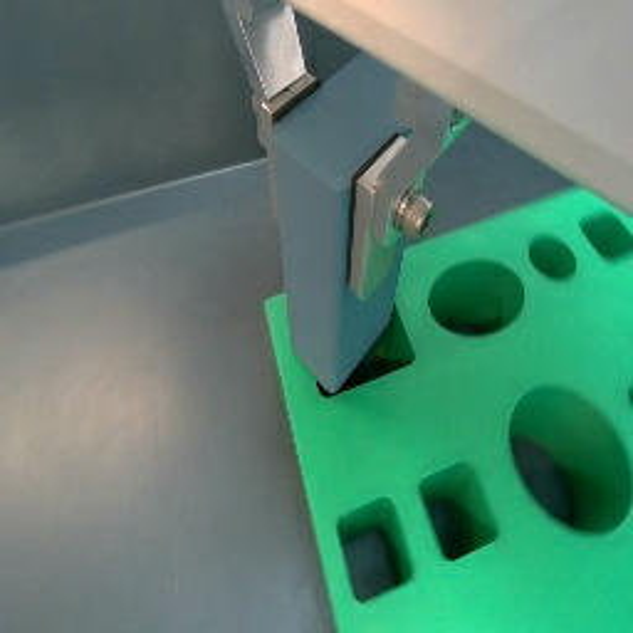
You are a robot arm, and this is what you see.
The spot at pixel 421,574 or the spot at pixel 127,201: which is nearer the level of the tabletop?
The spot at pixel 127,201.
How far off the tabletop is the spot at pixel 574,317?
Roughly 5.0 cm.
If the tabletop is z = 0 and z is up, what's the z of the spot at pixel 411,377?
Roughly 4.9 cm.
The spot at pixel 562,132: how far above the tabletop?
Roughly 18.5 cm.
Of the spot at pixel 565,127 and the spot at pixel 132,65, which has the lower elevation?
The spot at pixel 132,65.
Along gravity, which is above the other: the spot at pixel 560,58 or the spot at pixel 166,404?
The spot at pixel 560,58.
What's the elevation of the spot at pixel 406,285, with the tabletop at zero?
Roughly 4.9 cm.
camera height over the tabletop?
Roughly 22.6 cm.
